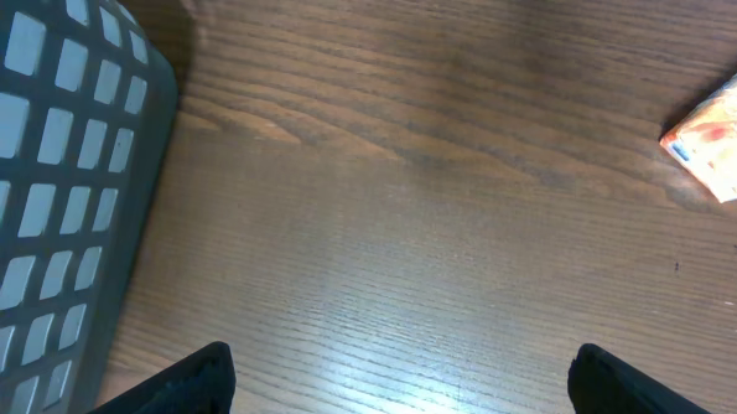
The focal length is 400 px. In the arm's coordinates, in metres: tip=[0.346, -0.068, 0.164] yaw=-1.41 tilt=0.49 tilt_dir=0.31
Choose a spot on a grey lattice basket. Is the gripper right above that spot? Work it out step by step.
Grey lattice basket: pixel (87, 76)
Spot straight below the gripper: (419, 281)
Error right in the picture: about -0.163 m
Error up in the picture: about 0.109 m
Picture right, in the arm's axes = (cos(yaw), sin(yaw)) = (cos(-1.41), sin(-1.41)) = (0.160, -0.987)
Picture up, in the arm's axes = (-sin(yaw), cos(yaw)) = (0.987, 0.160)
Move = error right * picture right + error up * picture up = -0.163 * (0.160, -0.987) + 0.109 * (0.987, 0.160) = (0.082, 0.178) m
Target = tip + move = (0.346, -0.068) + (0.082, 0.178) = (0.428, 0.110) m
Length of the move = sqrt(0.082^2 + 0.178^2) = 0.196 m
Lined up (within 0.02 m)? 0.196 >= 0.02, so no
